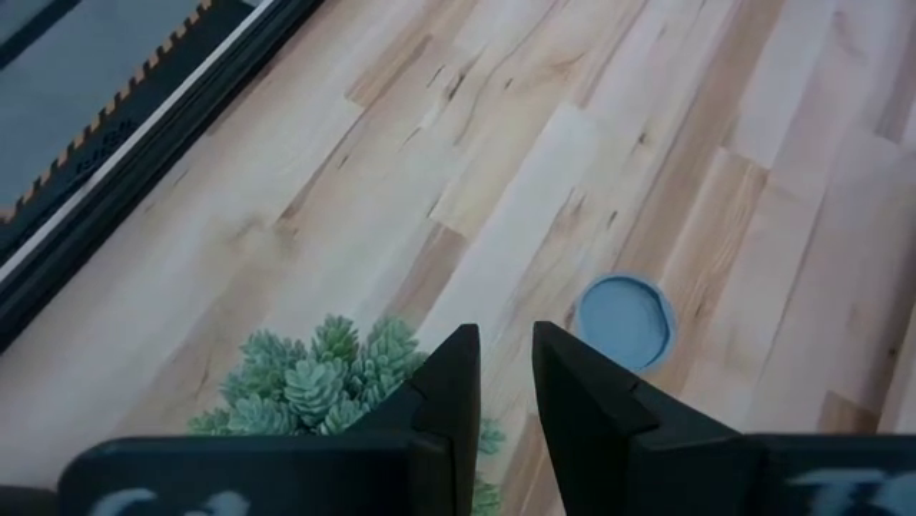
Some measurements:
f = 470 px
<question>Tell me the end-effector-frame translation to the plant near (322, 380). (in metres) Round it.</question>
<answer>left 0.06, then down 0.05, then forward 0.05</answer>
